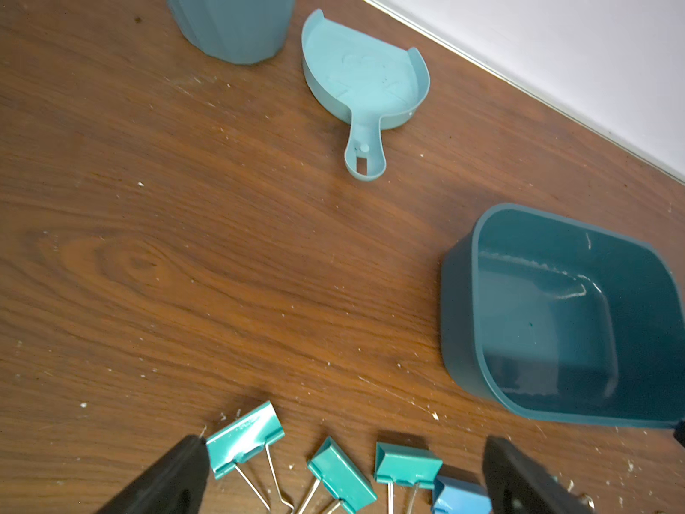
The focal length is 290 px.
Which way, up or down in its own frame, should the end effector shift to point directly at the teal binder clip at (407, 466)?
To aim directly at the teal binder clip at (407, 466), the end effector must shift, in its own frame, down.

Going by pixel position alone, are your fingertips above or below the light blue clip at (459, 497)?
The fingertips appear above the light blue clip at (459, 497) in the photo.

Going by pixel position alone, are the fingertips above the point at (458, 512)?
Yes.

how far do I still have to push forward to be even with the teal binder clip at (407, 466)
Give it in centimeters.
Something like 8.0 centimeters.

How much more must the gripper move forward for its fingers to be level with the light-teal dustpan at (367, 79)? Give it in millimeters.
Approximately 317 millimeters.

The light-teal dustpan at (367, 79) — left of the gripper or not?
No.

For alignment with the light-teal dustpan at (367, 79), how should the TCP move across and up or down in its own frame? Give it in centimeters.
The gripper should go 3.0 centimeters to the right and 12.4 centimeters up.

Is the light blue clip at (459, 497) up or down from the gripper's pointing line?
In the gripper's own frame, pointing straight at the light blue clip at (459, 497) requires the gripper to move down.

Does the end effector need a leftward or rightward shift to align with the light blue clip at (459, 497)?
I'm going with right.

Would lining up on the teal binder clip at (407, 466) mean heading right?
Yes.

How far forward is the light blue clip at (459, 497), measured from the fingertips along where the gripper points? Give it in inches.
Something like 2.8 inches.

